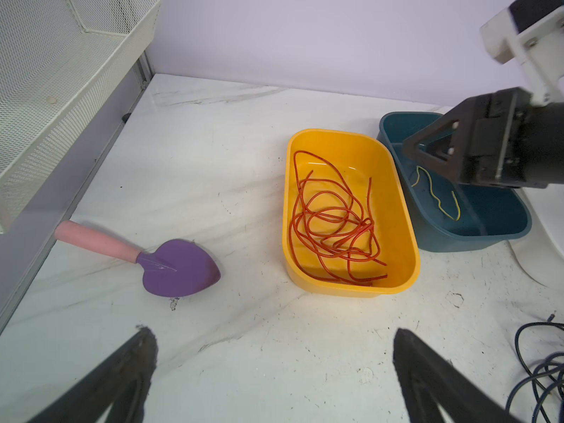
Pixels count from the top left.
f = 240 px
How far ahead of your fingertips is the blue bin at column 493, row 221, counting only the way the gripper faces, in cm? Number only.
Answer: 25.4
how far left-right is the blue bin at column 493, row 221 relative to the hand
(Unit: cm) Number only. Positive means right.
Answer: 33.8
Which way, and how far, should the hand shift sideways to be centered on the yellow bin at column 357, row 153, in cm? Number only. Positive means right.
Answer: 14.2
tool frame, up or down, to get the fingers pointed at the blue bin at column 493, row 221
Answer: down
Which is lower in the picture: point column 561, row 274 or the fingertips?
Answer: the fingertips
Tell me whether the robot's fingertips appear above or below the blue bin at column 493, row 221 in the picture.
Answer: below
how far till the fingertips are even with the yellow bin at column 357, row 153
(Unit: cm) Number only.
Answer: 34.0
